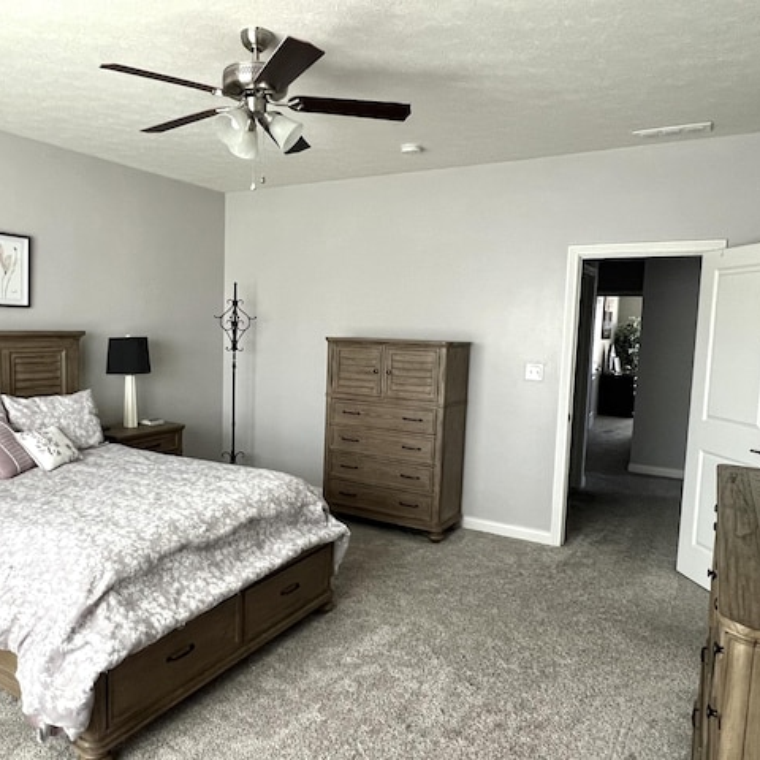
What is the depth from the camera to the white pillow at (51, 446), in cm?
343.4
